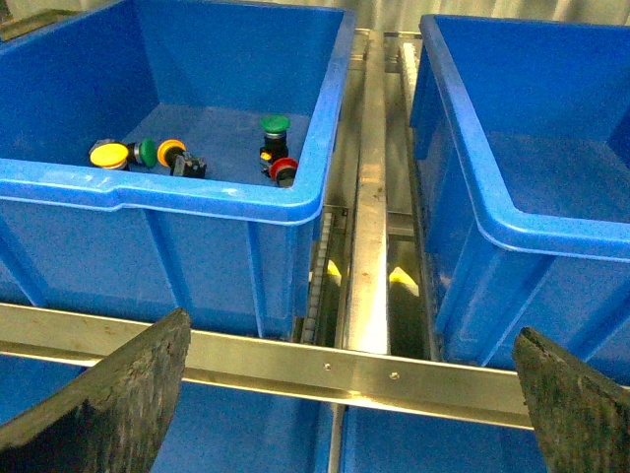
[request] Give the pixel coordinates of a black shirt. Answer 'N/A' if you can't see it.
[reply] N/A
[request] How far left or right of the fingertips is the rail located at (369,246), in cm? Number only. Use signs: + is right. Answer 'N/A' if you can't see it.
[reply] +4.5
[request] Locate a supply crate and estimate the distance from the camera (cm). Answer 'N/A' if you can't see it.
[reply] (197,203), 22.5 centimeters
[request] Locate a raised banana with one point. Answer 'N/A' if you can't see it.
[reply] N/A
